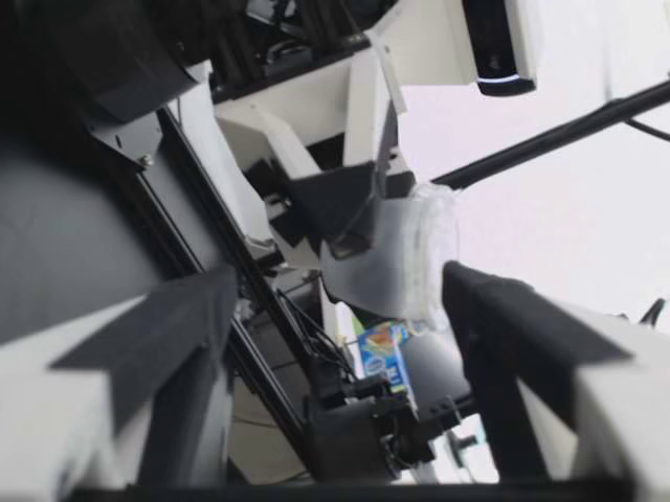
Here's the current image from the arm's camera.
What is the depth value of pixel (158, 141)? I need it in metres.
0.598 meters
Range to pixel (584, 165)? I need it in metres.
1.494 meters
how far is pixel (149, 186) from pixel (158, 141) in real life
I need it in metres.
0.057 meters
